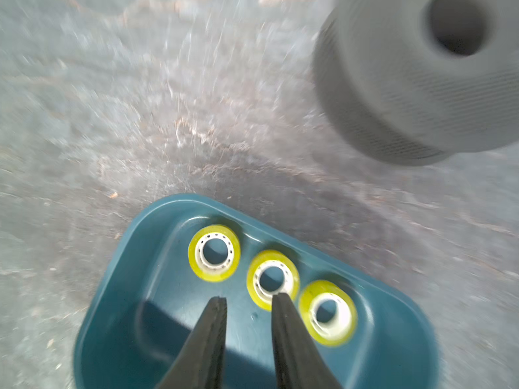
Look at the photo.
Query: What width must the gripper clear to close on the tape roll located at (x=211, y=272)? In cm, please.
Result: 4.8 cm
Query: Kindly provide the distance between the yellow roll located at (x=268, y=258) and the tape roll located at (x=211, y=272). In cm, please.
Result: 5.4 cm
